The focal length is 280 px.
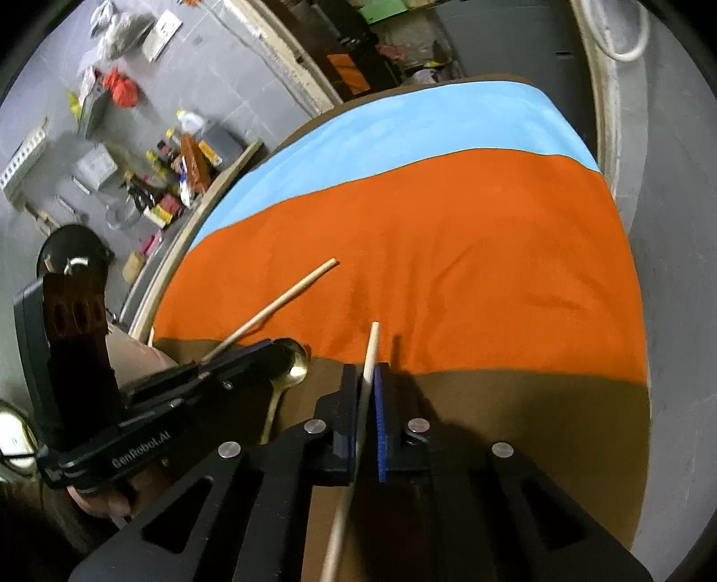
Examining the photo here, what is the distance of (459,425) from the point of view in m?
0.093

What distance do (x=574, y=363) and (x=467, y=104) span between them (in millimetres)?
242

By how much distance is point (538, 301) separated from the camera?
0.332 feet

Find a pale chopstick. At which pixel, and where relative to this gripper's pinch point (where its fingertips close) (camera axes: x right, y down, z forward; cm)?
(370, 354), offset (0.3, -1.3, -0.7)

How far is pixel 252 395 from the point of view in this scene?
14.1 centimetres

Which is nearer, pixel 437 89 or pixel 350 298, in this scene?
pixel 350 298

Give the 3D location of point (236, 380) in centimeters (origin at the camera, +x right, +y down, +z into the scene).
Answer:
(-6.3, 4.0, 12.6)

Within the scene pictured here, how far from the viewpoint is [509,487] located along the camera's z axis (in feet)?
0.159

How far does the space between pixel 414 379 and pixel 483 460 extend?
0.055 m

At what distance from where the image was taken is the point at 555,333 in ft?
0.299

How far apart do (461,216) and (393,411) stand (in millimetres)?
113

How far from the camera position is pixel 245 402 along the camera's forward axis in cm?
13.9

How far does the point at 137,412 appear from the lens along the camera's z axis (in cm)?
8.4

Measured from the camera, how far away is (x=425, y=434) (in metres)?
0.073

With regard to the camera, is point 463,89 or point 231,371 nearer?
point 231,371

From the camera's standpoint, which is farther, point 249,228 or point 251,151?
point 251,151

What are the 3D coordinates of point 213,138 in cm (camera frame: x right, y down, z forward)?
(-40.6, -45.4, 58.5)

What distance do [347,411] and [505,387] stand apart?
6.0 centimetres
